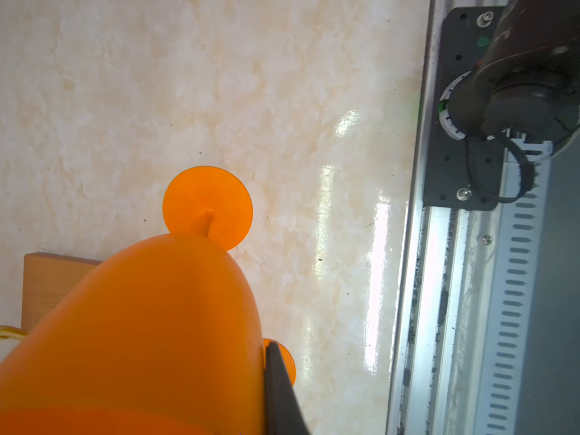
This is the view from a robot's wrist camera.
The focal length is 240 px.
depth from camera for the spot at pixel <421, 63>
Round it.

30 centimetres

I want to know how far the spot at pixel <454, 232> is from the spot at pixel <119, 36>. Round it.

48 centimetres

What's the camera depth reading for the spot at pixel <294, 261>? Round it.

31 centimetres

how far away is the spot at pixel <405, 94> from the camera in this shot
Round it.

30 centimetres

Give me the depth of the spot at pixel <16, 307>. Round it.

32 centimetres

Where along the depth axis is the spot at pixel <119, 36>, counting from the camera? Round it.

30 centimetres

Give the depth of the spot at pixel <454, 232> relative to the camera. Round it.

30 centimetres

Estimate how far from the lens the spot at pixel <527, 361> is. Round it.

30 centimetres

